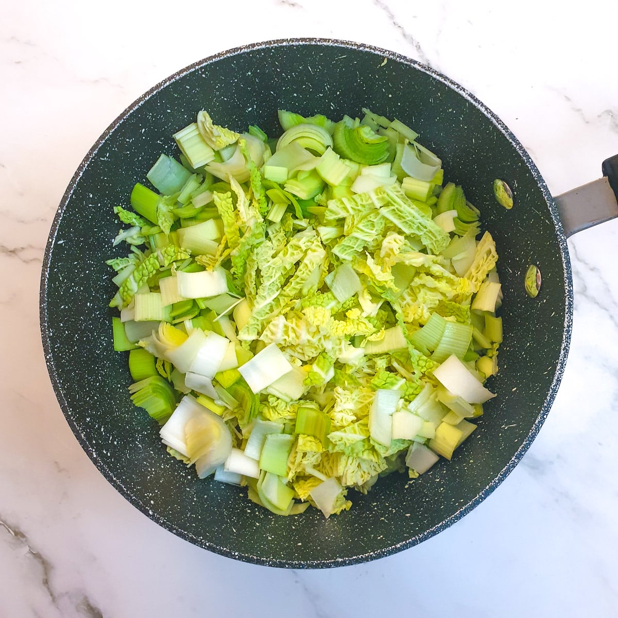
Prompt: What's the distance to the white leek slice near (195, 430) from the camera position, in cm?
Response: ~44.8 cm

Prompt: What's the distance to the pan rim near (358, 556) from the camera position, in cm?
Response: ~41.0 cm

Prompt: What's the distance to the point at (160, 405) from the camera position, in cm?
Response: ~45.5 cm

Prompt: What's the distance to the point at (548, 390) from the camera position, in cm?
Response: ~41.2 cm

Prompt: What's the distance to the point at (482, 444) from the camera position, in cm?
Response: ~44.1 cm

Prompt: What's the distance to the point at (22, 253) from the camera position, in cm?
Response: ~49.0 cm

